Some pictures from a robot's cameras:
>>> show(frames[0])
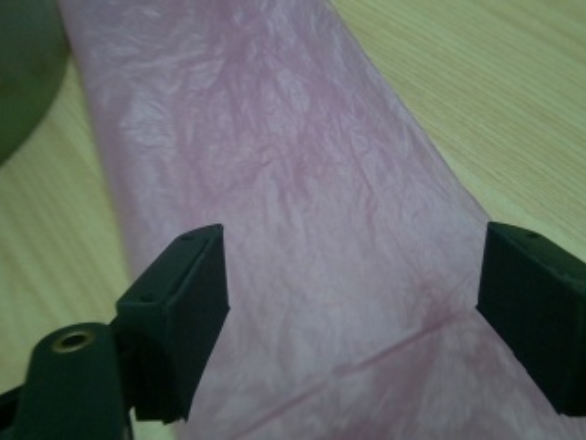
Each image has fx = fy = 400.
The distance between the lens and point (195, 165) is 15.2 cm.
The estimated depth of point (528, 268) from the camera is 7.5 cm.
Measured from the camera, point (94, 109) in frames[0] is 16.9 cm away.
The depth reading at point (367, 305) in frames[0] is 12.4 cm.
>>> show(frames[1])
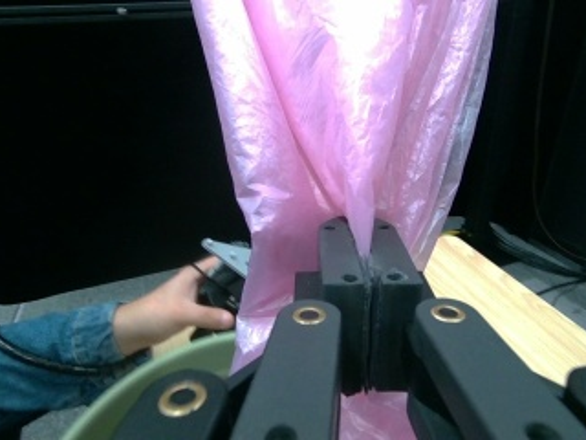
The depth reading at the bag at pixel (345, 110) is 9.5 cm.
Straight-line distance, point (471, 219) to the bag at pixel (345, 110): 183.6 cm.
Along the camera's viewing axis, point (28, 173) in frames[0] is 15.7 cm out.
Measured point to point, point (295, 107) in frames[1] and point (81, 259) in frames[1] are 146.0 cm apart.
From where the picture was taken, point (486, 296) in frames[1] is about 59.9 cm away.
